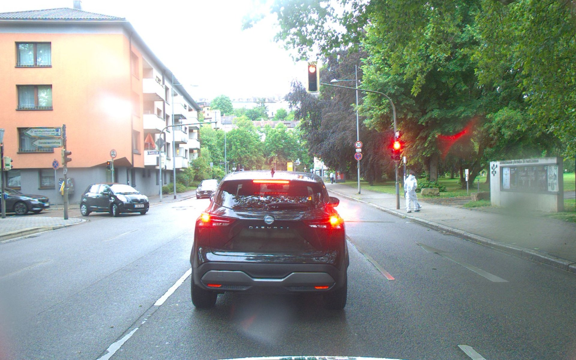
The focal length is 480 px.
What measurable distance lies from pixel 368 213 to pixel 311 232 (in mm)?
16417

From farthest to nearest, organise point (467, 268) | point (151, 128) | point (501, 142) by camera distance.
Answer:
point (151, 128) → point (501, 142) → point (467, 268)

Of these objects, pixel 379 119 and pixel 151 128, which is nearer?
pixel 379 119

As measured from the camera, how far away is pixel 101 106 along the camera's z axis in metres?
33.3

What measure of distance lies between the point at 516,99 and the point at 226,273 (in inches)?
1142

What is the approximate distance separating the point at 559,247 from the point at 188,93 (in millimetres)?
55642

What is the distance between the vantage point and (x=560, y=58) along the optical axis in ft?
55.9

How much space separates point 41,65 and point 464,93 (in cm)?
3073

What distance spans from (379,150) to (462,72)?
20516 millimetres

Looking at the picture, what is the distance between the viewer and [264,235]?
201 inches

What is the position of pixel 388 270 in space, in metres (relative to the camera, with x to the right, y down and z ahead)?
(1.62, 1.51, 8.18)

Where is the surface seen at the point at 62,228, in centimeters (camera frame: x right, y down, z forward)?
(-827, 174, 1738)

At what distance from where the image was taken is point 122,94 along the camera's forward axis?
3334 centimetres

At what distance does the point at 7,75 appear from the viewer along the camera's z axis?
32.8 meters

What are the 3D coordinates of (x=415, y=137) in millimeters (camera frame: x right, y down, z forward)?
(8881, -2741, 35129)

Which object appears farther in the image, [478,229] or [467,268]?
[478,229]

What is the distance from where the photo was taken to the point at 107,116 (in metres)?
33.3

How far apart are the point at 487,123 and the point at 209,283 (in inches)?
1151

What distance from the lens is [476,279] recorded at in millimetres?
7599

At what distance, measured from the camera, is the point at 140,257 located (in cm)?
968

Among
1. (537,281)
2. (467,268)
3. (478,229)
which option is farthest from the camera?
(478,229)

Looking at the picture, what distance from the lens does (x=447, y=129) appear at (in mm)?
32828
